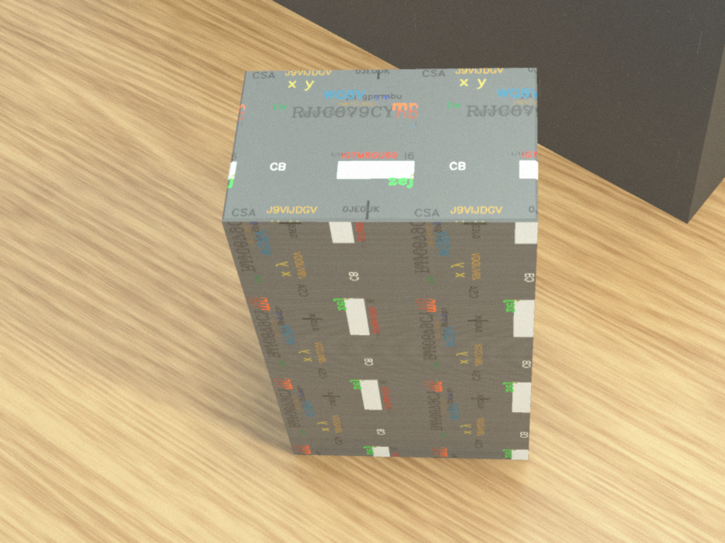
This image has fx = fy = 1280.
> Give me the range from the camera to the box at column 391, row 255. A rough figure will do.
40 cm.
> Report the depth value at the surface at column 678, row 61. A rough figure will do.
50 cm.
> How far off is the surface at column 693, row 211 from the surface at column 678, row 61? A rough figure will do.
9 cm.
